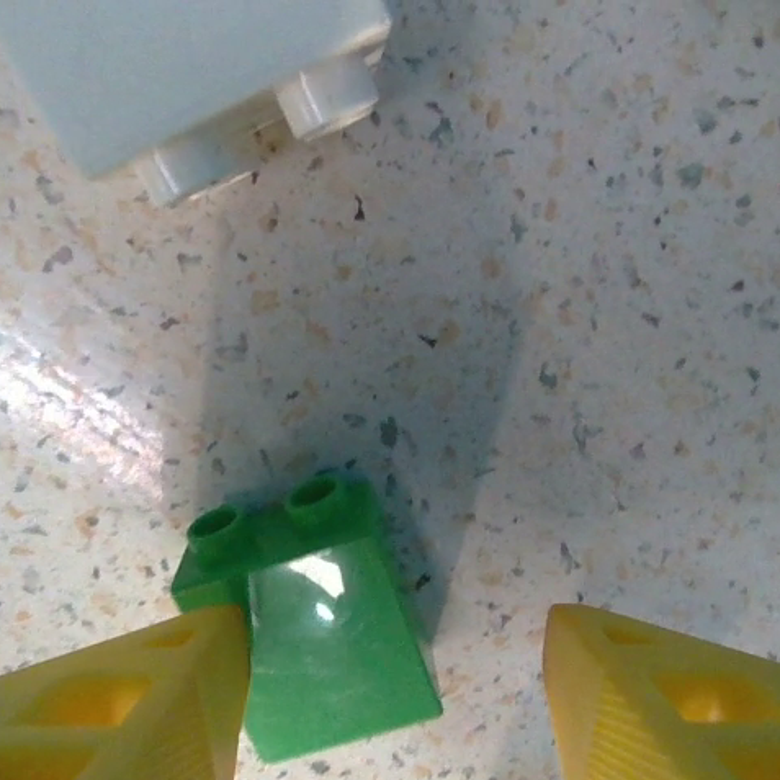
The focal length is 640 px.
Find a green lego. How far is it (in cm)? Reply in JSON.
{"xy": [339, 671], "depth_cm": 9.9}
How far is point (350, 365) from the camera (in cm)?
9.8
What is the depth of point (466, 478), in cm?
10.6
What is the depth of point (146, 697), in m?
0.065
